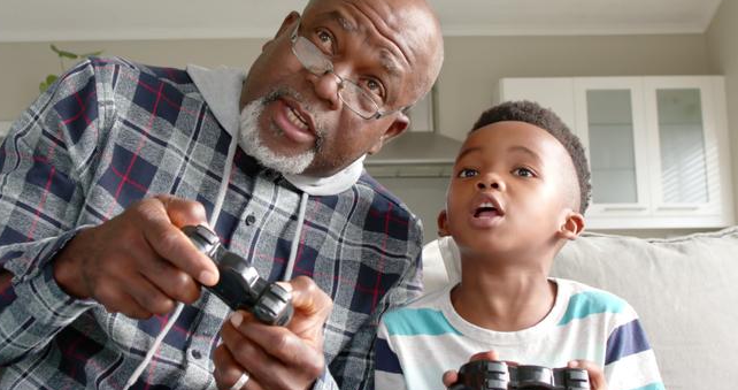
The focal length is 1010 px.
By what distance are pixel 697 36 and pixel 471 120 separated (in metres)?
1.52

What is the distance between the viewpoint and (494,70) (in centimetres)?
634

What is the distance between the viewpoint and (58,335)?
113cm

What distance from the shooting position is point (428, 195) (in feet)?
20.4

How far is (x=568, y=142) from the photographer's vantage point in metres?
1.48

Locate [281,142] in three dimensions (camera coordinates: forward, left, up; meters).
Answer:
(1.25, 0.11, 0.07)

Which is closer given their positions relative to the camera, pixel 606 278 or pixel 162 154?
pixel 162 154

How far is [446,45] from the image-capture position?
6.24m

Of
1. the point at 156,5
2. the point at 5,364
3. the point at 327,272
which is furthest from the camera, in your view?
the point at 156,5

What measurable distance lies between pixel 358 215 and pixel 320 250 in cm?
9

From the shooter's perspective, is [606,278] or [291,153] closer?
[291,153]

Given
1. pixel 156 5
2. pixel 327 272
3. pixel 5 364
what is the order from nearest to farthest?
pixel 5 364 → pixel 327 272 → pixel 156 5

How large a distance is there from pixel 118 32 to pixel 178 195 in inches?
208

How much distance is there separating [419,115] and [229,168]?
4.74m

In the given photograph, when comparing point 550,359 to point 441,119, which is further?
point 441,119

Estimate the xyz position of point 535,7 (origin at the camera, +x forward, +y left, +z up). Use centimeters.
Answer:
(622, -101, 114)

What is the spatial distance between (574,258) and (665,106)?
486 centimetres

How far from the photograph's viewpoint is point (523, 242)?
1.33 meters

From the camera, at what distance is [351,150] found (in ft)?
4.30

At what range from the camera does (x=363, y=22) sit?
1302 mm

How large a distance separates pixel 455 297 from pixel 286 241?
27cm

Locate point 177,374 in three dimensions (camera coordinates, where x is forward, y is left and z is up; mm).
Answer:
(1133, 215, -201)

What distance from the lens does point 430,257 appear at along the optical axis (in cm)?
160
